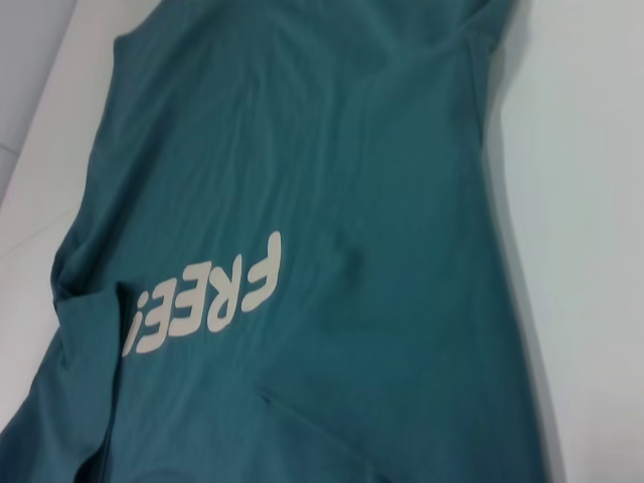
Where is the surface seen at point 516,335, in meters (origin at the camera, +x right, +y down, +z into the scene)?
(0.077, 0.037, 0.248)

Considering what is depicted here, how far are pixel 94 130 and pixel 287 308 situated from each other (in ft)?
1.692

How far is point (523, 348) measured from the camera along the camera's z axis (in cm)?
24.9

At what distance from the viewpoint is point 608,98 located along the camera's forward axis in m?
0.258

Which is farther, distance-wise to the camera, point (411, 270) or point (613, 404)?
point (411, 270)

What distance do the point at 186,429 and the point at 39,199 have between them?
0.543m

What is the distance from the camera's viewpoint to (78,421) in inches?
18.05

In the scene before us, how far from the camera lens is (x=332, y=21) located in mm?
440

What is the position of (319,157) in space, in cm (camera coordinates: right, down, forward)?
(-0.5, -5.5, 38.1)

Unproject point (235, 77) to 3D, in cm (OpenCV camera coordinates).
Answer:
(-7.8, -14.1, 51.9)

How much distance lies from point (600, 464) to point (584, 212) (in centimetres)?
9.6

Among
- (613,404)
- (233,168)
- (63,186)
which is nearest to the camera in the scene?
(613,404)

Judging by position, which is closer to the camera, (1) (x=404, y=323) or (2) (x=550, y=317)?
(2) (x=550, y=317)

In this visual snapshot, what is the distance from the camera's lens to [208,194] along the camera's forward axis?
1.537 ft

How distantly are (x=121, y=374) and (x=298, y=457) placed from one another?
0.684 feet

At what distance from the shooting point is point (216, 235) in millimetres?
435

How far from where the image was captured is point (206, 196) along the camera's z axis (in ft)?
1.539

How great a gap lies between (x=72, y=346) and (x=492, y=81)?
1.263ft

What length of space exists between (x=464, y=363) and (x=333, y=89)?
21.9cm

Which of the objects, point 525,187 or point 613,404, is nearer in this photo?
point 613,404

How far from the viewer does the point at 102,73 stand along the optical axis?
82.3 cm

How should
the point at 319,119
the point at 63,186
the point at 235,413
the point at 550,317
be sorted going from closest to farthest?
the point at 550,317 → the point at 235,413 → the point at 319,119 → the point at 63,186

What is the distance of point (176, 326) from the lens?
423 millimetres
